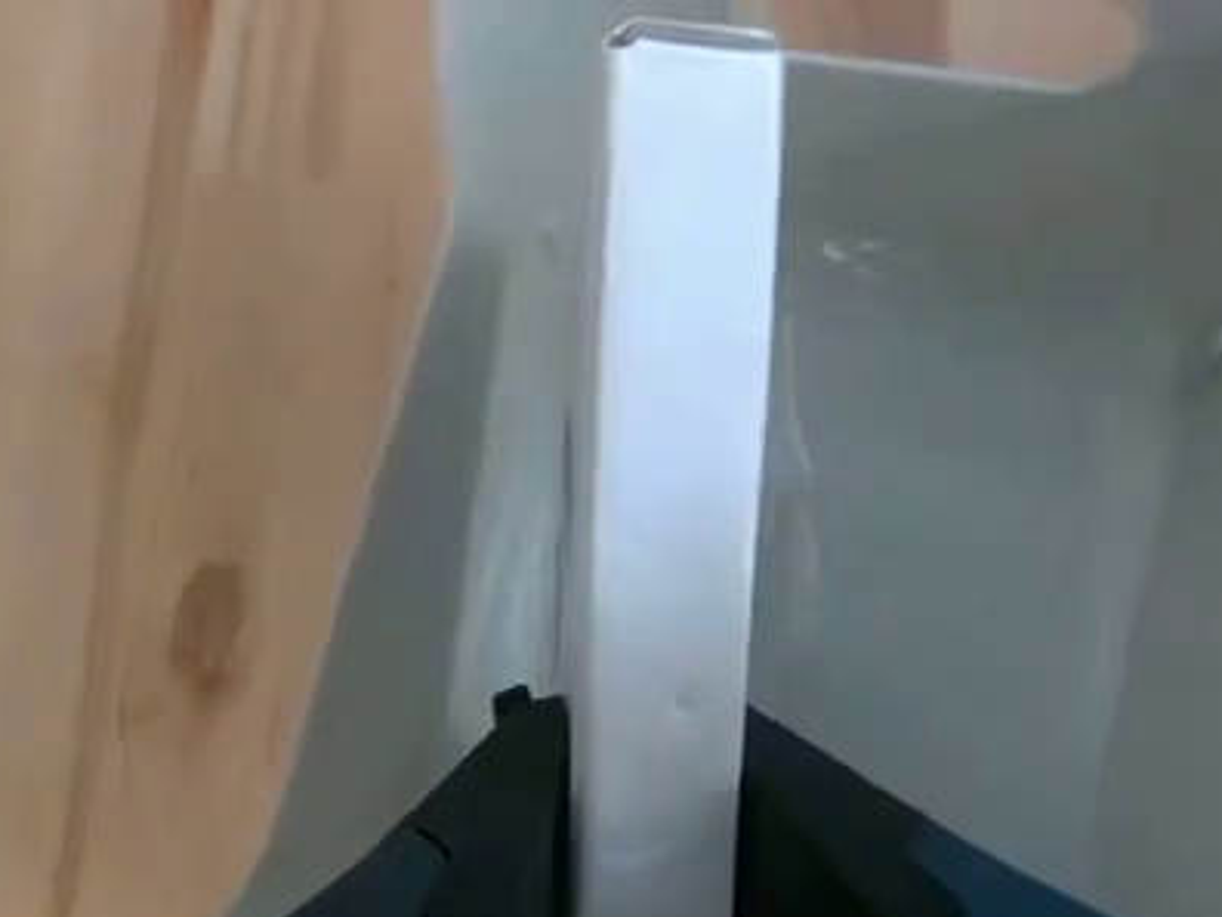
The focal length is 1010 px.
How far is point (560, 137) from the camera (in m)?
0.23
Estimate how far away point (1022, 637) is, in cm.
18.7
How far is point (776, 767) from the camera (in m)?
0.09
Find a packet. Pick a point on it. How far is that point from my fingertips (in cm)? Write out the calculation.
Where the fingertips would meet: pixel (642, 733), depth ≈ 10.9 cm
Packet: pixel (683, 372), depth ≈ 7.7 cm
Forward = object depth - fingertip depth = 7.7 - 10.9 = -3.2 cm
Right of the fingertips ≈ 0.0 cm
Down from the fingertips ≈ -3.3 cm
Total distance = √(forward² + right² + down²) = √((-3.2)² + 0.0² + (-3.3)²) = 4.6 cm
